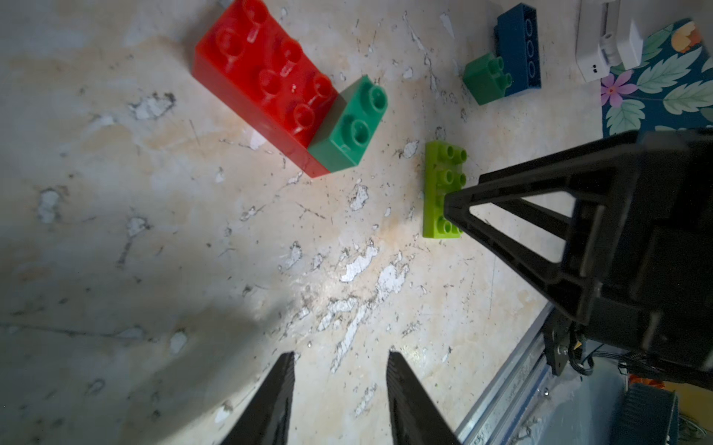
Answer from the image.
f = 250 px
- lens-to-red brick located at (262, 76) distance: 3.6in.
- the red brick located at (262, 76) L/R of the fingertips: Left.
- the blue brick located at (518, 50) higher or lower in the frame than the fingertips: Higher.
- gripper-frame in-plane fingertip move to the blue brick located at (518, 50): Right by 6.1in / up by 4.6in.
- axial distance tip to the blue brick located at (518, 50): 7.8in.
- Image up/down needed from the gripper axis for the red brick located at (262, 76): Up.
